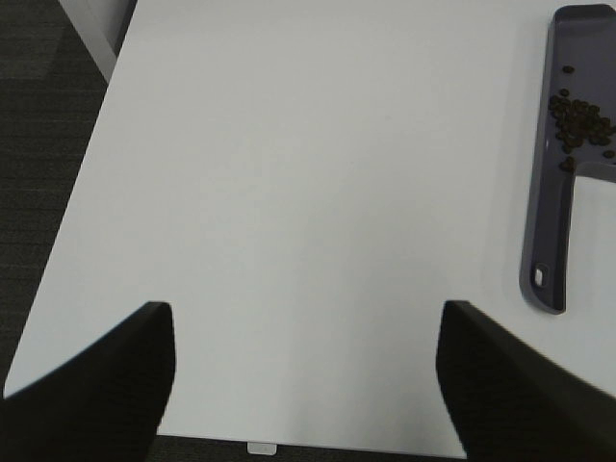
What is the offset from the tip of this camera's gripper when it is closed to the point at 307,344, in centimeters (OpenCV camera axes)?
(0.1, 7.6, 26.0)

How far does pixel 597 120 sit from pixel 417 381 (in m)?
0.304

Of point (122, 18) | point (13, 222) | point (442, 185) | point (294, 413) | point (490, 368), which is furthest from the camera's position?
point (13, 222)

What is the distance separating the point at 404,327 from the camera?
383 mm

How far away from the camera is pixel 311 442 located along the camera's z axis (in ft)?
1.151

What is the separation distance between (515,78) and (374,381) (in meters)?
0.331

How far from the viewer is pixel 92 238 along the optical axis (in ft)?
1.404

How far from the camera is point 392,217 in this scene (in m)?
0.425

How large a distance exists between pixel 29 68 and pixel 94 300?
3.880 feet

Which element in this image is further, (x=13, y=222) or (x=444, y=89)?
(x=13, y=222)

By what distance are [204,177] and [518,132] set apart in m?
0.302

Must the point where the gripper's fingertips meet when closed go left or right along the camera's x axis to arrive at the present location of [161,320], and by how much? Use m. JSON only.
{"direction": "left", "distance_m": 0.033}

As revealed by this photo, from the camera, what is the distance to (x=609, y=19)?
0.513 meters

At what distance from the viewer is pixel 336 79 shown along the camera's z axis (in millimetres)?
493

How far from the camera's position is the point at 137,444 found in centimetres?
9.7

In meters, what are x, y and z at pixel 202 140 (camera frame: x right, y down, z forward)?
(-0.102, -0.069, 0.467)

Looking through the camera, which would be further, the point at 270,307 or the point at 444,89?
the point at 444,89

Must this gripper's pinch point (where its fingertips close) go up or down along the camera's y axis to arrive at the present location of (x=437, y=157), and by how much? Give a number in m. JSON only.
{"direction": "up", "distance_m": 0.081}

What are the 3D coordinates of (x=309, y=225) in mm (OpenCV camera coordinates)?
(3, 14, 425)

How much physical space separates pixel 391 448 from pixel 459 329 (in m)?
0.283

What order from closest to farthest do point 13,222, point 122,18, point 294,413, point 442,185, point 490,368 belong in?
point 490,368
point 294,413
point 442,185
point 122,18
point 13,222

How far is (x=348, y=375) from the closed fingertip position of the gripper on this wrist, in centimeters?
26.9

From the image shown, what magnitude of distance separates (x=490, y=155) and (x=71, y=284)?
0.393m

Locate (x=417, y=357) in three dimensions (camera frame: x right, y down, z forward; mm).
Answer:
(87, 115, 373)

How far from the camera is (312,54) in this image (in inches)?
20.00

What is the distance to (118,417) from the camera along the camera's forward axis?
0.088m
